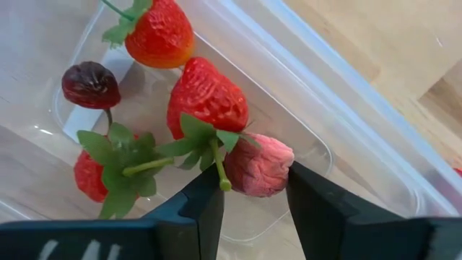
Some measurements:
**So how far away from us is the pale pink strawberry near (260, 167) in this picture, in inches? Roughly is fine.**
Approximately 4 inches

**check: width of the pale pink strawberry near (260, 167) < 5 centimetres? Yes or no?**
Yes

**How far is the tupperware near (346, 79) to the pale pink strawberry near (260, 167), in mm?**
Approximately 56 millimetres

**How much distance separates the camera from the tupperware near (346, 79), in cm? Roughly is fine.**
Approximately 10 centimetres

